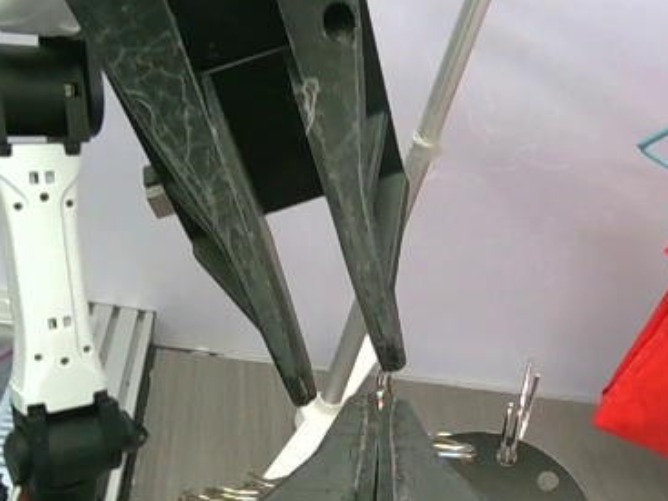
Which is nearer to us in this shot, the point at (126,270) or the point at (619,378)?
the point at (619,378)

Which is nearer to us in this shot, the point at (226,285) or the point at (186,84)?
the point at (186,84)

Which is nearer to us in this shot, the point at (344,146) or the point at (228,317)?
the point at (344,146)

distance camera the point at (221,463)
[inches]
28.5 in

